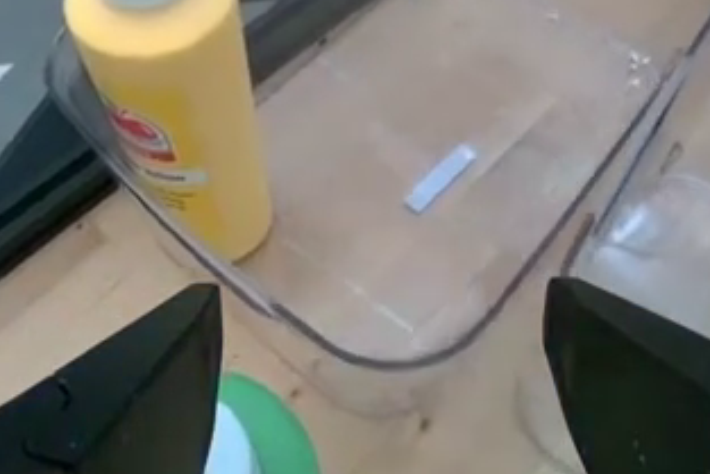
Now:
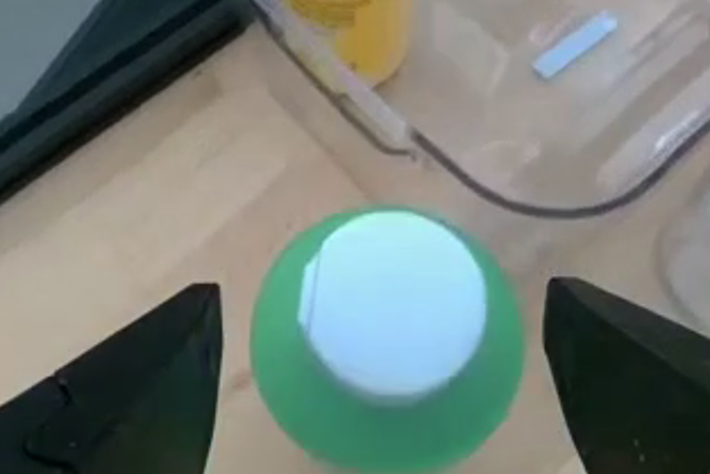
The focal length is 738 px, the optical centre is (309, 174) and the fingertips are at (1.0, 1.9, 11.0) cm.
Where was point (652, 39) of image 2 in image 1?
[502, 165]
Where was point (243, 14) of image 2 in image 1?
[119, 173]
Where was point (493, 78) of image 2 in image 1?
[364, 219]
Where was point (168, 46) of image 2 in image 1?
[49, 202]
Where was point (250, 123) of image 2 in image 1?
[130, 274]
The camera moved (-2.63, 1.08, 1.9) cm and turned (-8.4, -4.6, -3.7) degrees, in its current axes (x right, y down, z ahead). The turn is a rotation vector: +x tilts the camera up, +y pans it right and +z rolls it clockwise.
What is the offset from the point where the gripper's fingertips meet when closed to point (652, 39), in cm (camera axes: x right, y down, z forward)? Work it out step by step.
Match in image 1: (502, 165)
Lens distortion: small
Without the rotation = (502, 165) rotated by (8.4, 4.6, 3.7) degrees = (573, 69)
Parallax in x = 573 - 652 = -79 px
Pixels from centre = 573 - 309 = 264 px
Depth = (focal length * move right - pixels from centre * move ahead) / parallax = (738 * (-2.63) - 264 * 1.9) / (-79) = (-1940.94 - 501.6) / (-79) = -2442.54 / (-79) = 30.9 cm
Right of the camera = (x - centre x) * depth / focal length = (652 - 309) * 30.9 / 738 = 14.4 cm
Down from the camera = (y - centre y) * depth / focal length = (39 - 174) * 30.9 / 738 = -5.7 cm
Offset = (right, down, depth) - fingertips = (14.4, -5.7, 30.9) - (1.0, 1.9, 11.0) = (13.4, -7.6, 19.9) cm
Is that point where the fingertips would close? no
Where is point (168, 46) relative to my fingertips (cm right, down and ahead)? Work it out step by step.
Match in image 1: (49, 202)
Lens distortion: small
Without the rotation = (49, 202) rotated by (8.4, 4.6, 3.7) degrees = (115, 79)
Parallax in x = 115 - 168 = -53 px
Pixels from centre = 115 - 309 = -194 px
Depth = (focal length * move right - pixels from centre * move ahead) / parallax = (738 * (-2.63) - (-194) * 1.9) / (-53) = (-1940.94 - (-368.6)) / (-53) = -1572.34 / (-53) = 29.7 cm
Right of the camera = (x - centre x) * depth / focal length = (168 - 309) * 29.7 / 738 = -5.7 cm
Down from the camera = (y - centre y) * depth / focal length = (46 - 174) * 29.7 / 738 = -5.2 cm
Offset = (right, down, depth) - fingertips = (-5.7, -5.2, 29.7) - (1.0, 1.9, 11.0) = (-6.7, -7.1, 18.7) cm
Is that point where the fingertips would close? no
